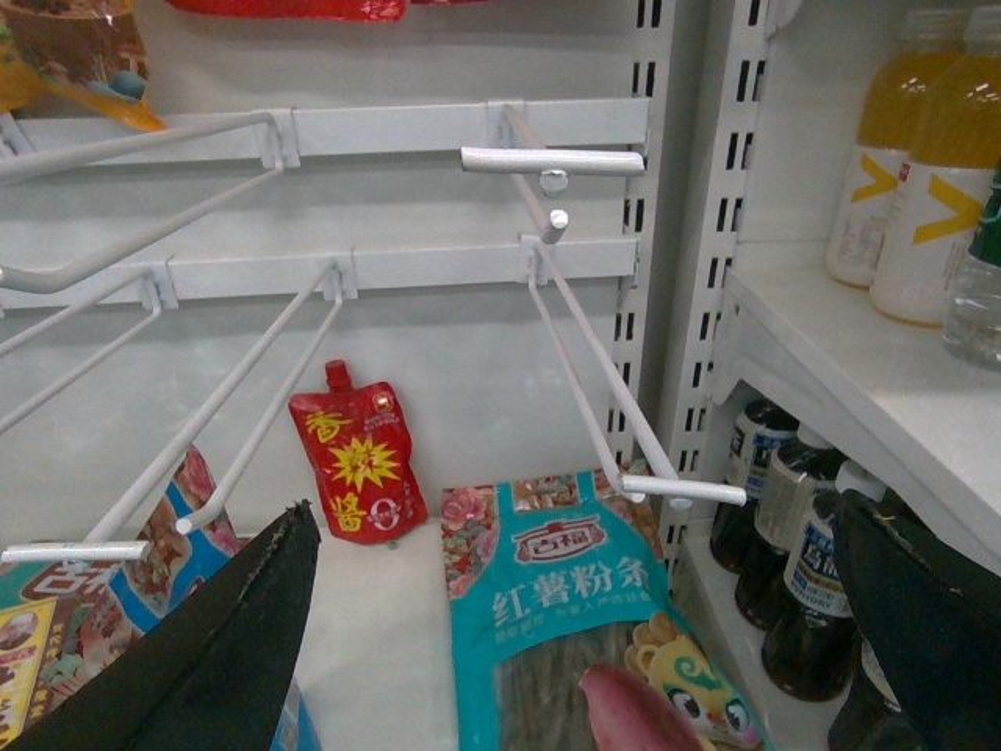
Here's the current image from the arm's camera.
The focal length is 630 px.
width of the red pouch near column 352, row 429 in m? Return JSON. Answer: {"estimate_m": 0.088}
How far is the teal noodle packet near column 554, row 570 from where the picture was taken in m? Return JSON. Answer: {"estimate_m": 0.496}
Estimate how far from the lens the red pouch near column 352, row 429 is. Measure in m. Return JSON. Answer: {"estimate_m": 0.546}
